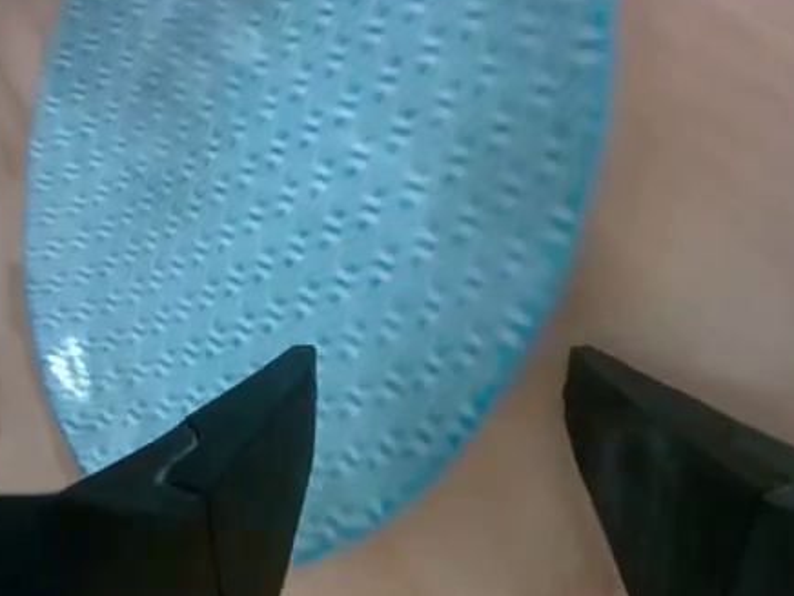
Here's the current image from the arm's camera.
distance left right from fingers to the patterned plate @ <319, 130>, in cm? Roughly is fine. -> 3cm left to line up with the patterned plate @ <319, 130>.
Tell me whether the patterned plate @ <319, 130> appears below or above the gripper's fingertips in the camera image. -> The patterned plate @ <319, 130> appears above the gripper's fingertips in the camera image.
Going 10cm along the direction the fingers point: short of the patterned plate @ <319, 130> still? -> no
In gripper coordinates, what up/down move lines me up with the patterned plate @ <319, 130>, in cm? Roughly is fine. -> The up/down move of the end effector in its own frame that lines it up with the patterned plate @ <319, 130> is 4cm up.
